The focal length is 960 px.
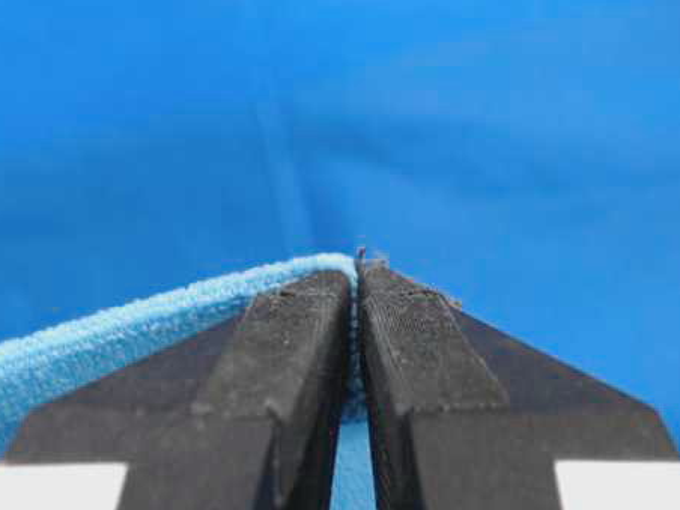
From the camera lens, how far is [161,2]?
0.405m

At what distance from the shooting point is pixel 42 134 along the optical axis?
1.235ft

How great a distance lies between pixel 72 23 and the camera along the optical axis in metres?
0.402

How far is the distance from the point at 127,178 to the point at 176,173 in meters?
0.019

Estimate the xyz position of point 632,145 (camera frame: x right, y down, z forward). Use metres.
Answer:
(0.111, -0.042, 0.362)

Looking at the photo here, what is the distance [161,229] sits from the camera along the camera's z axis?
356 millimetres

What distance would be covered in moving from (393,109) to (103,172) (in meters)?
0.115

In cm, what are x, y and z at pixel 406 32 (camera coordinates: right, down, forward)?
(2.8, -9.2, 39.4)

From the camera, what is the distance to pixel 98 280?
0.351 m

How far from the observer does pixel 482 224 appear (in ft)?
1.163

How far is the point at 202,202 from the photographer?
359mm

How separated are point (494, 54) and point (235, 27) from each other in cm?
10.7

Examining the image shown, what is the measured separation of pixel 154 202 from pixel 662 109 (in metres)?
0.198

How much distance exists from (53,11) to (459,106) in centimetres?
17.7

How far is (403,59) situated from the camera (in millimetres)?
388

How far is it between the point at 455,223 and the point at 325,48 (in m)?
0.094

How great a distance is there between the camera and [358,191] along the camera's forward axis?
361 millimetres

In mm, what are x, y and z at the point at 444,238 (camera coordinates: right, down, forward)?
(39, -6, 353)
